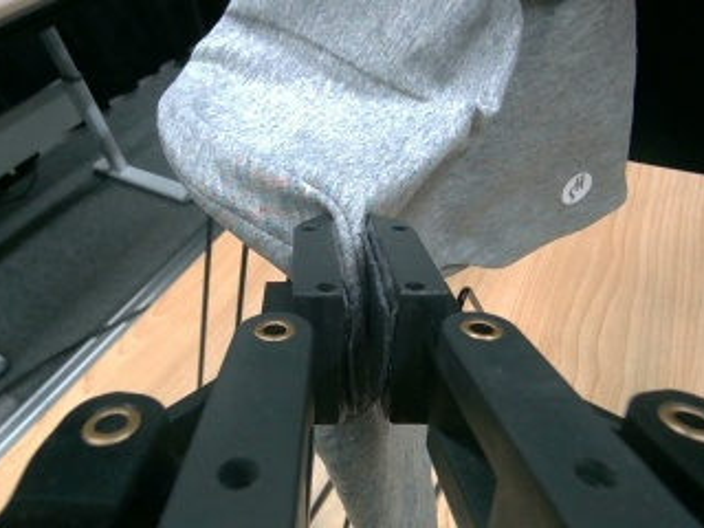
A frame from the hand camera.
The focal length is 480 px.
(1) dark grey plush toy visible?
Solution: no
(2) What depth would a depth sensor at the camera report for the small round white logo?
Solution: about 19.7 cm
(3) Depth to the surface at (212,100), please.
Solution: about 14.5 cm
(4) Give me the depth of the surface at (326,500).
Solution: about 32.0 cm
